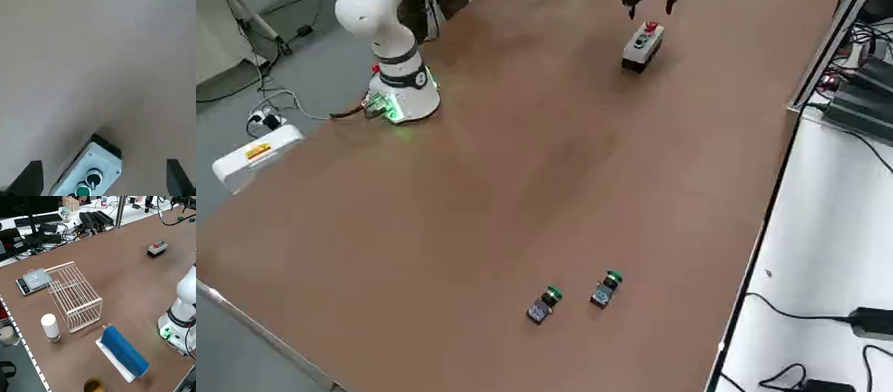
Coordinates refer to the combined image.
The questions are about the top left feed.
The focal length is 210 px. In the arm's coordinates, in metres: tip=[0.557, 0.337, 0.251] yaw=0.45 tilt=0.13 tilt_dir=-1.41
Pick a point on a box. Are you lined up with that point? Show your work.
Box: at (86, 178)
Where the gripper would land: (118, 85)
Error right in the picture ≈ -0.054 m
Error up in the picture ≈ -0.145 m
Picture right, in the arm's axes = (cos(yaw), sin(yaw)) = (cos(0.45), sin(0.45)) = (0.900, 0.435)
Picture up, in the arm's axes = (-sin(yaw), cos(yaw)) = (-0.435, 0.900)
Move = error right × picture right + error up × picture up = -0.054 × (0.900, 0.435) + (-0.145) × (-0.435, 0.900) = (0.014, -0.154) m
New position = tip + move = (0.557, 0.337) + (0.014, -0.154) = (0.571, 0.183) m
Distance to move = √(0.014² + (-0.154)²) = 0.155 m
Lined up (within 0.02 m)? 0.155 ≥ 0.02, so no
